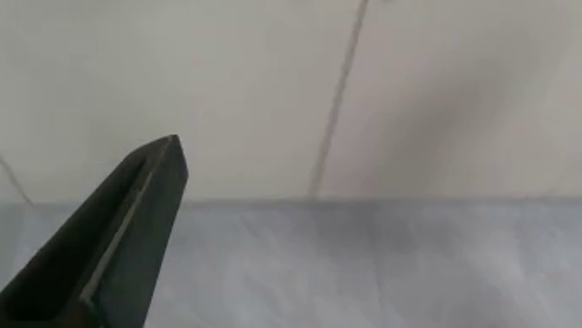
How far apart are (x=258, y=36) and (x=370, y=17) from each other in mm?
109

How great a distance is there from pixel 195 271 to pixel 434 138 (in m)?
0.418

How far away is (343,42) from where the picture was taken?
0.546 metres

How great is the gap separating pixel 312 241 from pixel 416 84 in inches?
15.14

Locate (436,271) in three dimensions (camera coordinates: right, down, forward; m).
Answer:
(0.248, 0.183, 0.907)

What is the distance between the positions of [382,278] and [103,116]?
50.8cm

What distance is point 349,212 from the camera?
3.109 feet

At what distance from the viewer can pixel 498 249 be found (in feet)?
3.096

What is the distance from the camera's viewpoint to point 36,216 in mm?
854

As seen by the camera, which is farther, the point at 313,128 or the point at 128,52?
the point at 313,128

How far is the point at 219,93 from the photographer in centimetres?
59.4

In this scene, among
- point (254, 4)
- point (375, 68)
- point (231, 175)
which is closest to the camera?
point (254, 4)

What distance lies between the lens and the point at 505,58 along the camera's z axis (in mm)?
589

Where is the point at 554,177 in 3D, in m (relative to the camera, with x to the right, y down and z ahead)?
(0.427, 0.021, 0.846)

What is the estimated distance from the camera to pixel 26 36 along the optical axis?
508 millimetres

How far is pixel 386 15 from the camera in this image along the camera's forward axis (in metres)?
0.519

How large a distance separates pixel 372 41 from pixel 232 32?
0.138 metres

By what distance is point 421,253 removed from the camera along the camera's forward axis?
0.921 metres

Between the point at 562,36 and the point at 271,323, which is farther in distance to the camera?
the point at 271,323

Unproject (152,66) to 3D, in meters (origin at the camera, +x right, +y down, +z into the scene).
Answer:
(-0.133, -0.095, 0.551)

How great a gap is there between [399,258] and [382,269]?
0.126 ft

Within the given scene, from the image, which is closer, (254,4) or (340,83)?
(254,4)

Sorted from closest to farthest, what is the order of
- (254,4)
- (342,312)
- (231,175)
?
(254,4)
(231,175)
(342,312)
